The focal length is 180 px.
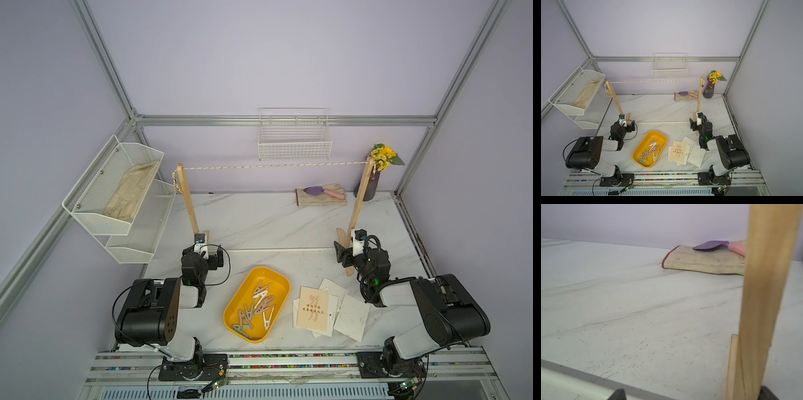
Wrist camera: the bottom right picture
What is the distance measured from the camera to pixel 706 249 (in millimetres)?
412

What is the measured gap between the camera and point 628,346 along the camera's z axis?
259 mm

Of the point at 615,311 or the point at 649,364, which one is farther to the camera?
the point at 615,311

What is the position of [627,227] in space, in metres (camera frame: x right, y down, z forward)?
(-0.123, -0.197, 0.512)

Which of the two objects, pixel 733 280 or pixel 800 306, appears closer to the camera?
pixel 800 306

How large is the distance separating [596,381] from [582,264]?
1.024 feet

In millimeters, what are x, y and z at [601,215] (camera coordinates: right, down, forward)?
(-197, -230, 519)

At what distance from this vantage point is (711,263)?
0.36m

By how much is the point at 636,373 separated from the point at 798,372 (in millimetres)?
196

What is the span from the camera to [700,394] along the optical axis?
200 mm

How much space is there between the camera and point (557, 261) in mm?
477

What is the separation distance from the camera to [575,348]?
26.9cm

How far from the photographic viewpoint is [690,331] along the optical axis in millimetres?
265

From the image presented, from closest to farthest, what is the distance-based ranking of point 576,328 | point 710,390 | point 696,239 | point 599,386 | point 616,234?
point 710,390 → point 599,386 → point 576,328 → point 696,239 → point 616,234

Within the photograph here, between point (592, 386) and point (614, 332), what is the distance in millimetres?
77

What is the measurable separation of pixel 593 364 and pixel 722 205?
0.38 m

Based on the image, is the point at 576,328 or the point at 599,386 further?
the point at 576,328

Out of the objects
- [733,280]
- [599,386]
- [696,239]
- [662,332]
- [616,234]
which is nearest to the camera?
[599,386]

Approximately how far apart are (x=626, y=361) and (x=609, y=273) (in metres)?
0.22

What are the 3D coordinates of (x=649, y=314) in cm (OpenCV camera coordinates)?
(-3.6, 1.8, 30.2)

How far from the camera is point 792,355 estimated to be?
0.711 ft

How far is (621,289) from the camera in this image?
36.0cm

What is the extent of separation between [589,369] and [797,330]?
287 millimetres
